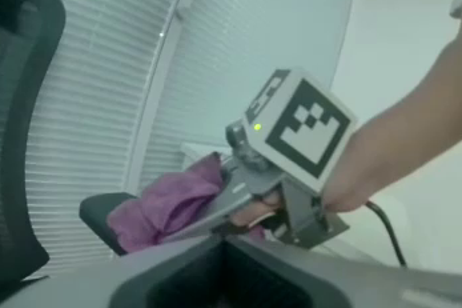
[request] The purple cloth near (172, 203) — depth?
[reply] It's about 15.6 cm away.
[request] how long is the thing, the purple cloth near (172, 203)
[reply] 11.4 cm, roughly.
